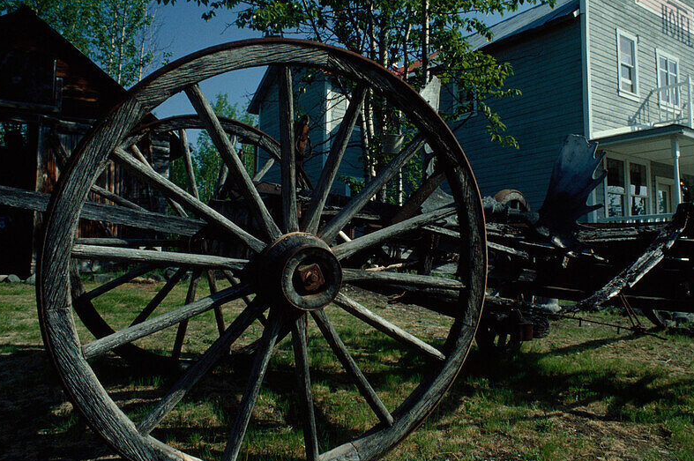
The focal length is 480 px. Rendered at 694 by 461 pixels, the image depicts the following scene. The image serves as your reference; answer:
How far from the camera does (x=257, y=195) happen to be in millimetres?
2244

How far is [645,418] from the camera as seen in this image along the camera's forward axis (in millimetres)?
3239

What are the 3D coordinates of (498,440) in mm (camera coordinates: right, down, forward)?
(937, 1283, 2950)

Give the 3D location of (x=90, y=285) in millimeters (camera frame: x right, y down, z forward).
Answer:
(-4287, 894, 8526)

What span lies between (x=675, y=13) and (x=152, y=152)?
16.2 m

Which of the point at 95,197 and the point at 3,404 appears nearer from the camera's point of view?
the point at 3,404

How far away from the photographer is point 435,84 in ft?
14.7

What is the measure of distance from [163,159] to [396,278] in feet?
36.3

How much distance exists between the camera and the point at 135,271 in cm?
355

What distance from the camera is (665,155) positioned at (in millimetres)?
12886

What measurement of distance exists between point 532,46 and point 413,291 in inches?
472

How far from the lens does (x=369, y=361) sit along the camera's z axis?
14.9ft

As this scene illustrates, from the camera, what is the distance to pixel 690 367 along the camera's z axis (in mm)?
4500

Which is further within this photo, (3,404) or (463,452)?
(3,404)

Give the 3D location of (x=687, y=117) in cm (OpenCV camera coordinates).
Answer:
(966, -320, 1267)

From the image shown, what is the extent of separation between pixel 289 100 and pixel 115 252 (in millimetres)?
984

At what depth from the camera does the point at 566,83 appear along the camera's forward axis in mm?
11932

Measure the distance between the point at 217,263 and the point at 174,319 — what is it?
0.98ft

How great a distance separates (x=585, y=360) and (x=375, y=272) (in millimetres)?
3188

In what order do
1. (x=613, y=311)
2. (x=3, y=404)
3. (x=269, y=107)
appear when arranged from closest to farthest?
1. (x=3, y=404)
2. (x=613, y=311)
3. (x=269, y=107)

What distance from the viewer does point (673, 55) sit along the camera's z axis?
13884 mm

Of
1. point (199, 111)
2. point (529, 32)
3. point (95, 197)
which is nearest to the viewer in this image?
point (199, 111)

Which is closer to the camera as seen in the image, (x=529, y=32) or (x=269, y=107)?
(x=529, y=32)
